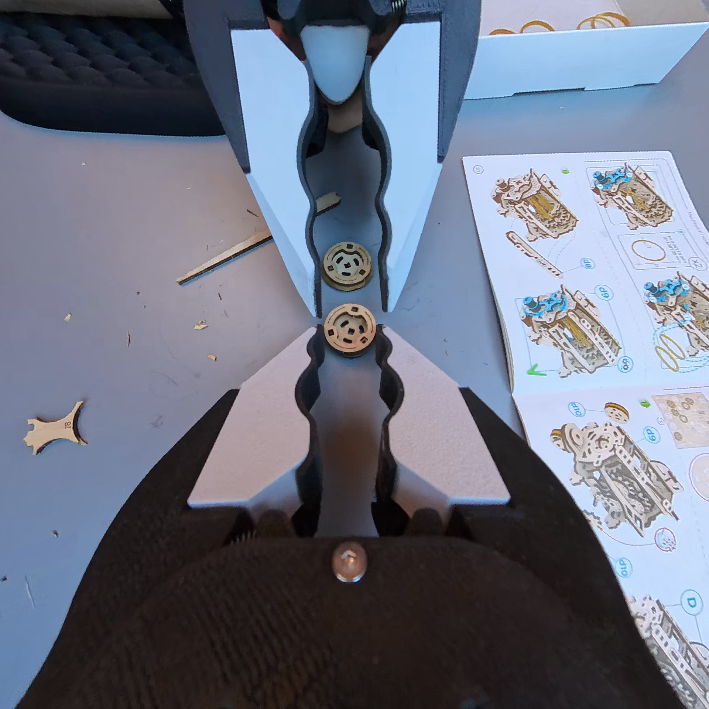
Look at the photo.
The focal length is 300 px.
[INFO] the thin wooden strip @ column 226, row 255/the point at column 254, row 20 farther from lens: the thin wooden strip @ column 226, row 255
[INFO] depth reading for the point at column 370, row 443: 5.8 in
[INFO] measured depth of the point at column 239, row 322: 6.3 in
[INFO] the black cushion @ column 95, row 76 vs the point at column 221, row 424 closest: the point at column 221, row 424
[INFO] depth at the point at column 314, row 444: 3.0 in
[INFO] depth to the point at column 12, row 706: 4.5 in
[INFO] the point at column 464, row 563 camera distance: 2.0 in
